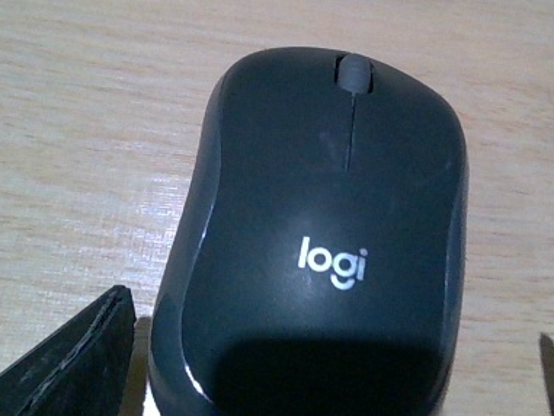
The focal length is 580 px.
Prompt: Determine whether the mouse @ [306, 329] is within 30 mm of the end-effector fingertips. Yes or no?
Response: yes

